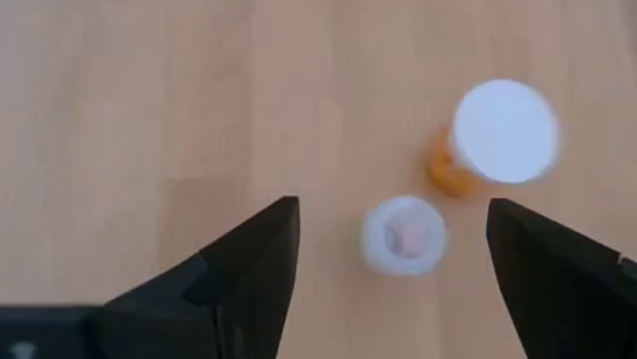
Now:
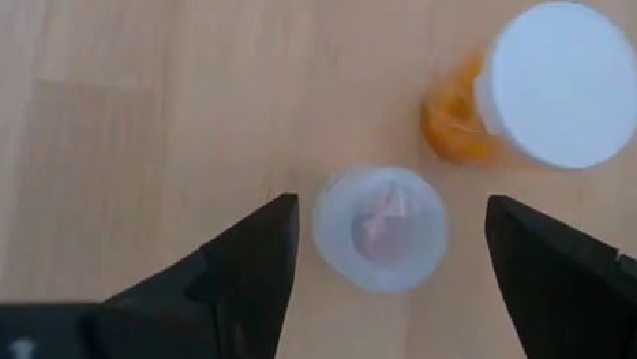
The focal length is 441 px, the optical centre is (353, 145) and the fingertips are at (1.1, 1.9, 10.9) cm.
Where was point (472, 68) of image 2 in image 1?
[447, 129]
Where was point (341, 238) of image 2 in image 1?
[380, 244]
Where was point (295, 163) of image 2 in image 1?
[340, 209]
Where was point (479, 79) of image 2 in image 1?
[449, 136]
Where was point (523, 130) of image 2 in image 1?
[481, 163]
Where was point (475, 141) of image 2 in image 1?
[458, 176]
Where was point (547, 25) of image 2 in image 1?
[487, 97]
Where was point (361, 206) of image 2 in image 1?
[389, 222]
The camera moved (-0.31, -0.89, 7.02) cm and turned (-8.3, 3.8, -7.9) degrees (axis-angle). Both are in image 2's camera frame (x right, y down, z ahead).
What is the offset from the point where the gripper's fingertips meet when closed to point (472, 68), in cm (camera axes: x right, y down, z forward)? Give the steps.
Same point in image 1: (447, 129)
Lens distortion: small
Corrected for the turn = (447, 129) rotated by (8.3, -3.8, 7.9) degrees = (424, 76)
Shift in x = 424 - 472 = -48 px
Pixels from centre = 424 - 353 = 71 px
Depth = (focal length * move right - pixels from centre * move ahead) / shift = (441 * (-0.31) - 71 * 7.02) / (-48) = (-136.71 - 498.42) / (-48) = -635.13 / (-48) = 13.2 cm
Right of the camera = (x - centre x) * depth / focal length = (472 - 353) * 13.2 / 441 = 3.6 cm
Down from the camera = (y - centre y) * depth / focal length = (68 - 145) * 13.2 / 441 = -2.3 cm
From the fingertips = (right, down, depth) - fingertips = (3.6, -2.3, 13.2) - (1.1, 1.9, 10.9) = (2.5, -4.2, 2.3) cm
If I closed now, would that point be between the fingertips? no
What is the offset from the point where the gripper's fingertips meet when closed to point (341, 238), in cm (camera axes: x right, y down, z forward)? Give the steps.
Same point in image 1: (380, 244)
Lens distortion: small
Corrected for the turn = (380, 244) rotated by (8.3, -3.8, 7.9) degrees = (341, 179)
Shift in y = 179 - 238 = -59 px
Pixels from centre = 179 - 145 = 34 px
Depth = (focal length * move down - pixels from centre * move ahead) / shift = (441 * (-0.89) - 34 * 7.02) / (-59) = (-392.49 - 238.68) / (-59) = -631.17 / (-59) = 10.7 cm
Right of the camera = (x - centre x) * depth / focal length = (341 - 353) * 10.7 / 441 = -0.3 cm
Down from the camera = (y - centre y) * depth / focal length = (238 - 145) * 10.7 / 441 = 2.3 cm
From the fingertips = (right, down, depth) - fingertips = (-0.3, 2.3, 10.7) - (1.1, 1.9, 10.9) = (-1.4, 0.4, -0.2) cm
If I closed now, would that point be between the fingertips? yes
